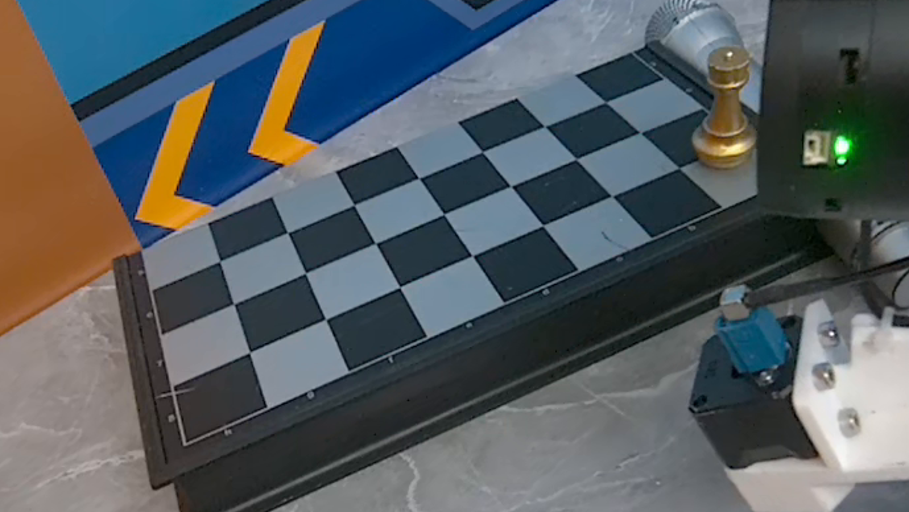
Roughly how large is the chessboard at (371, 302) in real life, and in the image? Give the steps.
Actual span ≈ 27.5 cm
Opposite edges: (137, 409), (695, 155)
Span in the image = √((695 − 137)² + (409 − 155)²) = 613 px
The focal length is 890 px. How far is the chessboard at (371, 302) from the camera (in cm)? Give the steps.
Depth = focal length × actual span / span in the image = 890 × 27.5 / 613 = 39.9 cm
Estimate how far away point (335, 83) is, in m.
0.594
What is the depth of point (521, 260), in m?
0.394
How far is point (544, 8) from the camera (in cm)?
67.8
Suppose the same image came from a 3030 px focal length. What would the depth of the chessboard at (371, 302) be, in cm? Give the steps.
Depth = focal length × actual span / span in the image = 3030 × 27.5 / 613 = 135.9 cm
